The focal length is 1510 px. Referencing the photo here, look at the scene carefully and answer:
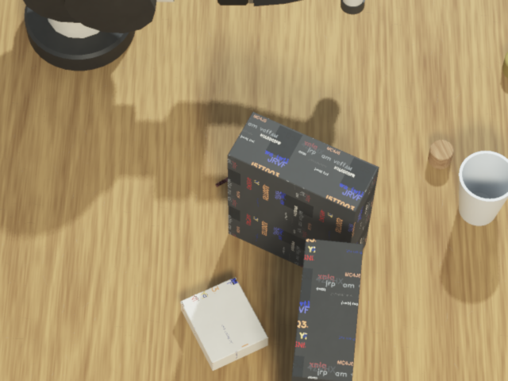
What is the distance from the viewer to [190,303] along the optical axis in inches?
69.23

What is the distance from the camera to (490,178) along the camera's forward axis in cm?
182.8

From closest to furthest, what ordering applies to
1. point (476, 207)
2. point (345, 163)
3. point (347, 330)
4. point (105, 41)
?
point (347, 330)
point (345, 163)
point (476, 207)
point (105, 41)

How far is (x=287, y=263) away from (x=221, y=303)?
105 mm

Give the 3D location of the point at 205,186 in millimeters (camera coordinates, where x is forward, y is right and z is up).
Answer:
(1860, -59, 4)

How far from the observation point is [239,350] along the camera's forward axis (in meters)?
1.732

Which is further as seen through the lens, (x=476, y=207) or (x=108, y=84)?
(x=108, y=84)

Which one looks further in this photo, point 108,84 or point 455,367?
point 108,84

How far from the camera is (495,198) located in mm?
1841

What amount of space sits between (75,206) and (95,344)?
0.184 metres

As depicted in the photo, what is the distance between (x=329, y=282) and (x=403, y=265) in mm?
258

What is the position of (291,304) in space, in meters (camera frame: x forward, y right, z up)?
(1.787, 0.045, -0.135)

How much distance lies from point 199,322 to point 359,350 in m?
0.189

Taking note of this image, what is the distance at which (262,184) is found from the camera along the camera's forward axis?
5.499ft

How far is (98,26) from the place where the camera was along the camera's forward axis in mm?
1827

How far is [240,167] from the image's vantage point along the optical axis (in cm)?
166.6

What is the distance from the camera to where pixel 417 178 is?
1868mm
